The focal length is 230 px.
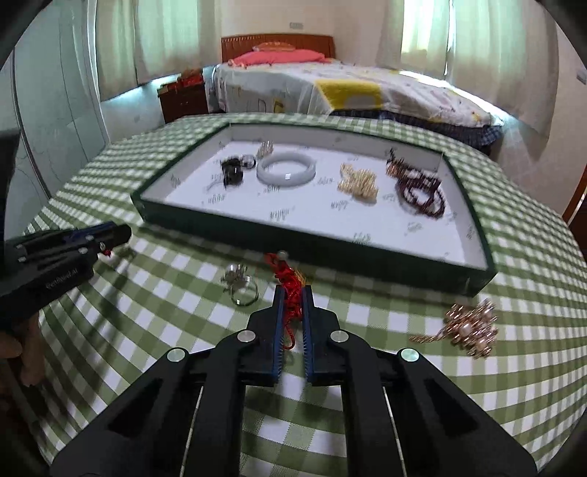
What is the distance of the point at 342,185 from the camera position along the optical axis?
0.23 m

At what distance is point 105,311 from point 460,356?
276mm

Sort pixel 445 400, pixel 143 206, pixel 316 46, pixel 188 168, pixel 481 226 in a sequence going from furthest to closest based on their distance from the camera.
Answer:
1. pixel 316 46
2. pixel 188 168
3. pixel 143 206
4. pixel 481 226
5. pixel 445 400

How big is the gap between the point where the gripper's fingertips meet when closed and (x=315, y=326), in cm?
4.3

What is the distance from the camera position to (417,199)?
0.22 metres

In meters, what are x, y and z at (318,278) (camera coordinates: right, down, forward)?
(0.018, 0.030, 0.162)

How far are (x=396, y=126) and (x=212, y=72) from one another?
2.22 meters

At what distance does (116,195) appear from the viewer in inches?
10.02

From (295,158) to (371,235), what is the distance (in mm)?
147

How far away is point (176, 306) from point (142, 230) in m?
0.11

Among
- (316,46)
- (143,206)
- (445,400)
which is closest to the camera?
(445,400)

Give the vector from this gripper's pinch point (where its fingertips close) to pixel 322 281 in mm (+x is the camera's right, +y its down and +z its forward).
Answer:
(20, -4, 30)

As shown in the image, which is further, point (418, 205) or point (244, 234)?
point (418, 205)

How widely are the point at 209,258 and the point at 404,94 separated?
0.78 meters

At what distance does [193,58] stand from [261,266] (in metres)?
2.50

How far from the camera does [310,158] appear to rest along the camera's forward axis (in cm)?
26.6

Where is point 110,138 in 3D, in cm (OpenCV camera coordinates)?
(-204.1, -110.2, 172.2)

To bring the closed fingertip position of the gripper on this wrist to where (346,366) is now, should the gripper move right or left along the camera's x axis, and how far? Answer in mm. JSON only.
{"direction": "right", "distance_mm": 17}

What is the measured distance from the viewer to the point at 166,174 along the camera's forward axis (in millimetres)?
227

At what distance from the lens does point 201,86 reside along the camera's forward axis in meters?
1.63

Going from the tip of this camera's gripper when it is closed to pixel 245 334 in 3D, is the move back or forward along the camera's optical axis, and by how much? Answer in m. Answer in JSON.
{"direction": "back", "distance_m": 0.050}

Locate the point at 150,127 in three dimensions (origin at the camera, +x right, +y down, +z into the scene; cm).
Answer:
(-158.9, -121.4, 191.9)

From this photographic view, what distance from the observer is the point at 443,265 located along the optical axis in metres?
0.12

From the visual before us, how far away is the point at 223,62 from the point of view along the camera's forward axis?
1749mm

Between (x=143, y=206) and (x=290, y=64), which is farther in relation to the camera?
(x=290, y=64)

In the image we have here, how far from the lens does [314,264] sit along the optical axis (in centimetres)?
16.7

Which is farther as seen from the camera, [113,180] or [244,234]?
[113,180]
